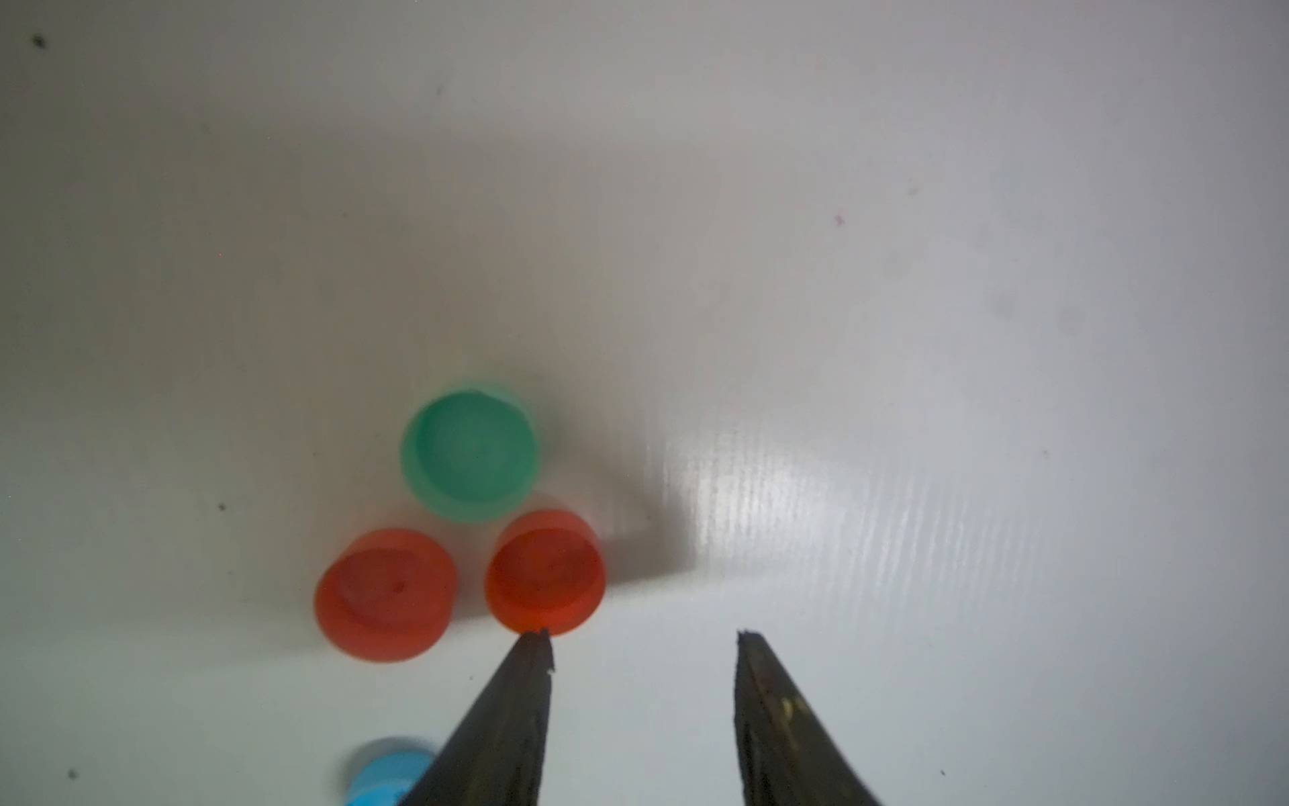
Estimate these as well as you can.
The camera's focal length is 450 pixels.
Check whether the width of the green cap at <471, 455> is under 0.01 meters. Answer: No
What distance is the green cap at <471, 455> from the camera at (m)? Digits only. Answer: 0.095
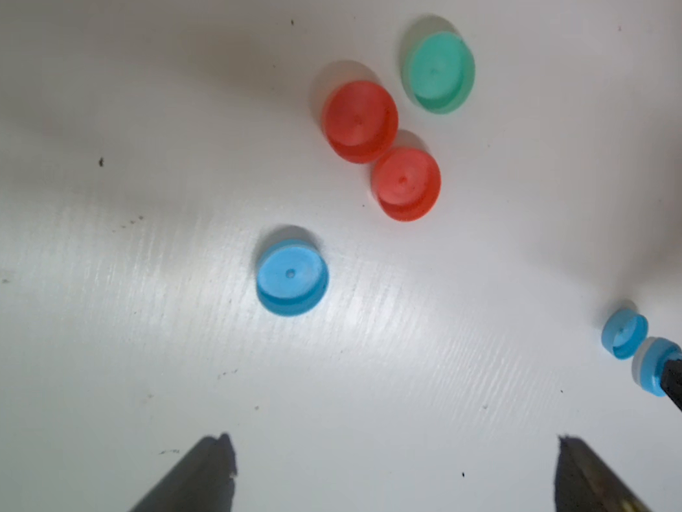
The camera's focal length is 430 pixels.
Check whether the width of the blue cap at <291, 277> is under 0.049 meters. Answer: Yes
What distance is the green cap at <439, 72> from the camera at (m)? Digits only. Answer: 0.159
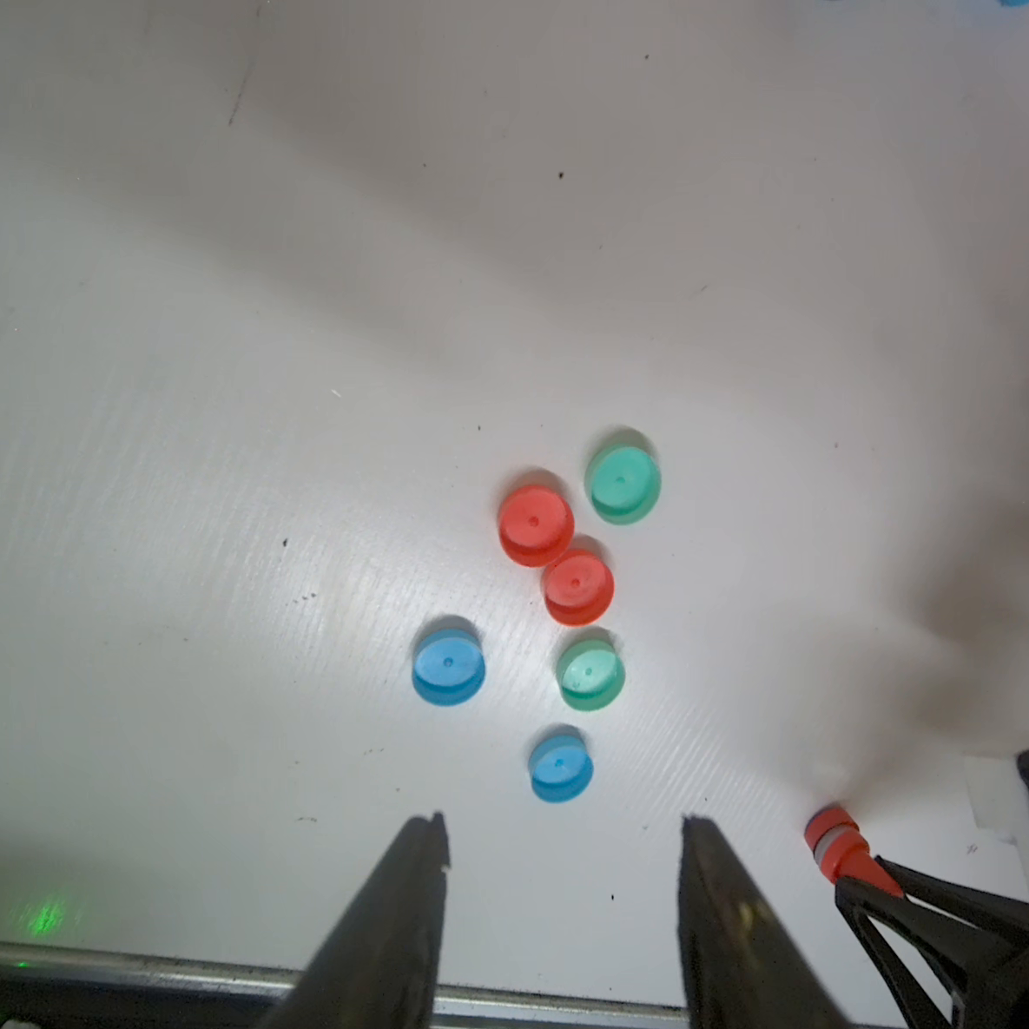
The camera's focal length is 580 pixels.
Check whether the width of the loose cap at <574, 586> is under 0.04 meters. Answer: Yes
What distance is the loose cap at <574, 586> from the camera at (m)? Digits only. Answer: 0.213
